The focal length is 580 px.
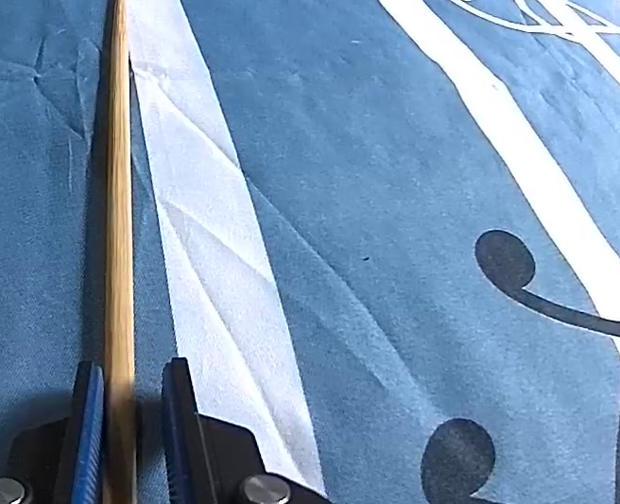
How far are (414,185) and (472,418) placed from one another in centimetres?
8.0

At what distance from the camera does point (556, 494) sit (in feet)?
0.431

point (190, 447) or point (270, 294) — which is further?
point (270, 294)

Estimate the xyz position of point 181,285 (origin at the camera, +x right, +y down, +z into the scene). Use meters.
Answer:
(-0.033, 0.009, 0.147)

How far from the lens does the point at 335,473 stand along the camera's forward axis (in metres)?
0.124

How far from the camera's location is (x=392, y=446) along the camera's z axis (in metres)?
0.131

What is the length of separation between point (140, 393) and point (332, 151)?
104mm

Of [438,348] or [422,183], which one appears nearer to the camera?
[438,348]

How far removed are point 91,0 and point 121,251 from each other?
0.149m

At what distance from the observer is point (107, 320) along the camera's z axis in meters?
0.133

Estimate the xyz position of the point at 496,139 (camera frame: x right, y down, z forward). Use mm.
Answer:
(75, -42, 219)

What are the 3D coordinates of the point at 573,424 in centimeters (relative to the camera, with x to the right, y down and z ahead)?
(7.5, 4.6, 14.5)

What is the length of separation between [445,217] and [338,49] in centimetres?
9.6

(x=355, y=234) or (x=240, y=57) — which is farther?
(x=240, y=57)

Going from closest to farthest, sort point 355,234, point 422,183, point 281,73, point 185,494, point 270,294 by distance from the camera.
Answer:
point 185,494
point 270,294
point 355,234
point 422,183
point 281,73

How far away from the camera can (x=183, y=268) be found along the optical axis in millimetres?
151

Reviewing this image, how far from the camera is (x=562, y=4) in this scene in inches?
13.55

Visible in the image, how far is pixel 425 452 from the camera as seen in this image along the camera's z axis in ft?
0.433

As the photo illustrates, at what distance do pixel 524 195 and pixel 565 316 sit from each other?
1.98 inches

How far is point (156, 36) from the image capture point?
219mm

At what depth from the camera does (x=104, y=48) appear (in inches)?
8.18

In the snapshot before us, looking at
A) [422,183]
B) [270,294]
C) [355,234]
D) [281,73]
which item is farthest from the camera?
[281,73]

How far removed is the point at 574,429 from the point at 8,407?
145 mm
